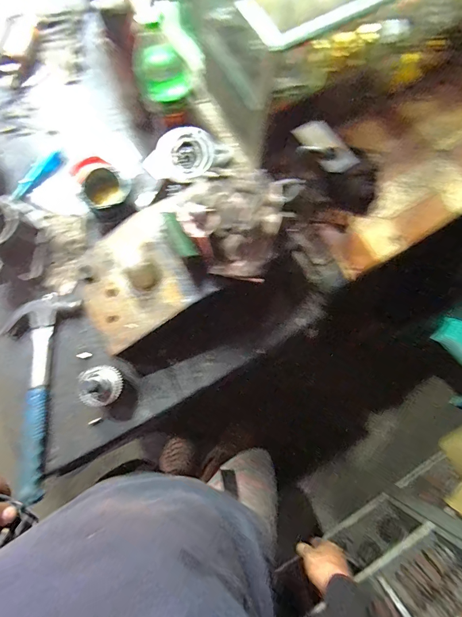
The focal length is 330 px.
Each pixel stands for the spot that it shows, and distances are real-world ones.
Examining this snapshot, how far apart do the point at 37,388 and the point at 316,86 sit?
0.694 m

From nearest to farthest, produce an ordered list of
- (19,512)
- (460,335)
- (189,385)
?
(19,512), (189,385), (460,335)

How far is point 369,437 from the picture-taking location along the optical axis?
1313mm

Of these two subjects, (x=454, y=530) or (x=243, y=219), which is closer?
(x=243, y=219)

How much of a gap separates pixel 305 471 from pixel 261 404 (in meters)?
0.314

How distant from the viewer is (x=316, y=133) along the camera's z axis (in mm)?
462

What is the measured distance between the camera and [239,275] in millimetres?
508

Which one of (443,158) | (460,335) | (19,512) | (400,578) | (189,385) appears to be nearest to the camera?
(19,512)

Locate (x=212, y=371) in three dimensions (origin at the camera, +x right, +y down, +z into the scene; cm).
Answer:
(-3.2, 11.2, 59.3)

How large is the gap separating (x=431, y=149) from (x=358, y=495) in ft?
3.752

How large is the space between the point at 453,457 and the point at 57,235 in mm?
1335

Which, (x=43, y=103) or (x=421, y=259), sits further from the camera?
(x=421, y=259)

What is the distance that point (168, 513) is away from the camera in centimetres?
36.5

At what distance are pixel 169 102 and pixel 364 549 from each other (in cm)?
141.3

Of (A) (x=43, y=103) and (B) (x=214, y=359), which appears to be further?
(A) (x=43, y=103)

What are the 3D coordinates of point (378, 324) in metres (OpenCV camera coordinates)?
(0.621, 0.066, 1.401)

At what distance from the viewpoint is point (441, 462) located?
1135mm

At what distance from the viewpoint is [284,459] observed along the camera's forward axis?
1406 millimetres

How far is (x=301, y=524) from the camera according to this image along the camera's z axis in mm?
1286

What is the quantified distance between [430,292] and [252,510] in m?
1.093

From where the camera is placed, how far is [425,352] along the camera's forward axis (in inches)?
51.16

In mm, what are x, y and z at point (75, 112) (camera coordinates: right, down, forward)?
(-346, -435, 742)

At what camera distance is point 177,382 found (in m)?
0.590
